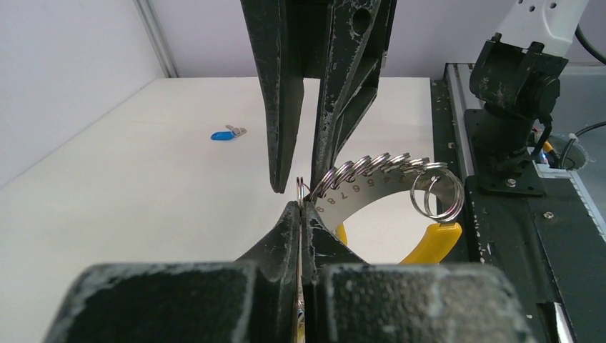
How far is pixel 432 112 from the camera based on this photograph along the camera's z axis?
0.560 meters

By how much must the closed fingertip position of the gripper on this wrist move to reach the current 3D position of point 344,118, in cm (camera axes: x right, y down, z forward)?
(2.3, -4.7, 2.0)

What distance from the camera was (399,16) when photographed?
25.29 inches

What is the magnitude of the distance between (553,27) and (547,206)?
7.61 inches

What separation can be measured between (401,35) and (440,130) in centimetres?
27.6

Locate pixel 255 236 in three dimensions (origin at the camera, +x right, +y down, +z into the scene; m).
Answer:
(-0.062, 0.076, 0.379)

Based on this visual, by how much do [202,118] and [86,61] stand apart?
0.281 metres

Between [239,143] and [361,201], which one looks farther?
[239,143]

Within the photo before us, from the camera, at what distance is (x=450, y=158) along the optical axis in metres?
0.457

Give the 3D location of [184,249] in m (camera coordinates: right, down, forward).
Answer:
(-0.148, 0.092, 0.375)

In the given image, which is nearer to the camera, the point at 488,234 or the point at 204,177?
the point at 488,234

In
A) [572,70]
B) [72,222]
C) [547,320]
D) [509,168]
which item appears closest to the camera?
[547,320]

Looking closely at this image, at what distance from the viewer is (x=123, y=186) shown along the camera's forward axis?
48.6 cm

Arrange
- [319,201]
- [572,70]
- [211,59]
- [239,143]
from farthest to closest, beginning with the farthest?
[211,59] > [572,70] > [239,143] > [319,201]

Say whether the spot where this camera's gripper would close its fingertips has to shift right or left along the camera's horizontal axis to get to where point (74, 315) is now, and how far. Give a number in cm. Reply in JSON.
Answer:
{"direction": "left", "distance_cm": 2.1}

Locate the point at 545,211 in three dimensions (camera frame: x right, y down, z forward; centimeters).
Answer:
(27.3, 4.2, 34.7)

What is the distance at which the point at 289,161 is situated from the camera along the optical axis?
156mm

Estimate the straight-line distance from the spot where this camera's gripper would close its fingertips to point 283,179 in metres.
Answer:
0.017

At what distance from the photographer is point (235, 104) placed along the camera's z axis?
66.1 centimetres

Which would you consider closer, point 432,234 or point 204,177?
point 432,234

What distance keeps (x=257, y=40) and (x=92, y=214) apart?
1.447 feet

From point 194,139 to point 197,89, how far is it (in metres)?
0.229

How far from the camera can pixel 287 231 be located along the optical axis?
0.340 ft

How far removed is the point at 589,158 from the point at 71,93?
2.930ft

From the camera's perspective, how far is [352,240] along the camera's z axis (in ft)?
1.171

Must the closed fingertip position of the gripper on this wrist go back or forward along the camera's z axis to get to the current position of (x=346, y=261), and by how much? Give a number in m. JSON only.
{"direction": "back", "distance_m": 0.070}

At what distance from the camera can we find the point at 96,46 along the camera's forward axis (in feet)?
2.178
